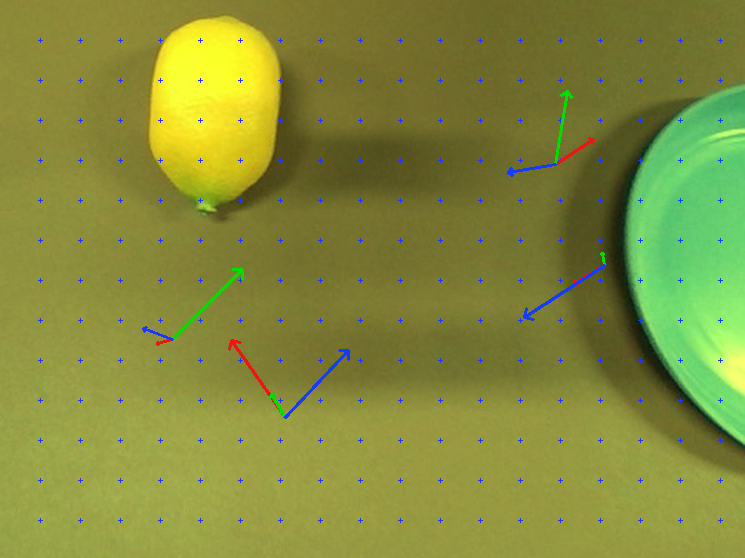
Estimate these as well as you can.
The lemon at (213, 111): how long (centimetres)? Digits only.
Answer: 8.9
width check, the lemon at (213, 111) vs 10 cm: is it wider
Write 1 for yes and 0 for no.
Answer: 0
